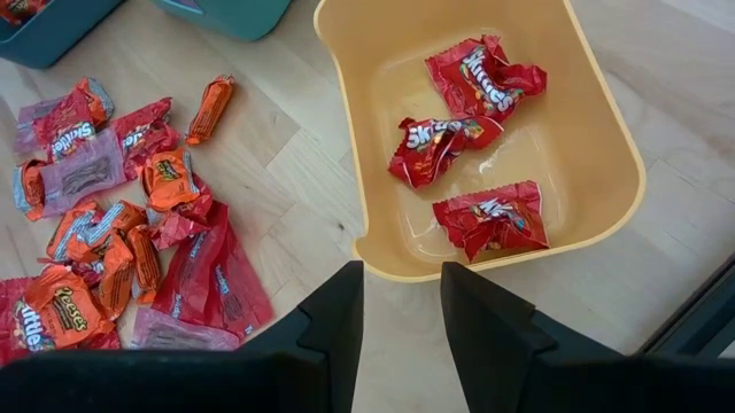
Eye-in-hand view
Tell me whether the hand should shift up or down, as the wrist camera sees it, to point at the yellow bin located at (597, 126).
up

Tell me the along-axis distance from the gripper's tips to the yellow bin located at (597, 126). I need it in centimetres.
9.7

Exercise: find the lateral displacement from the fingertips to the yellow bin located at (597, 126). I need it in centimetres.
right: 10.7

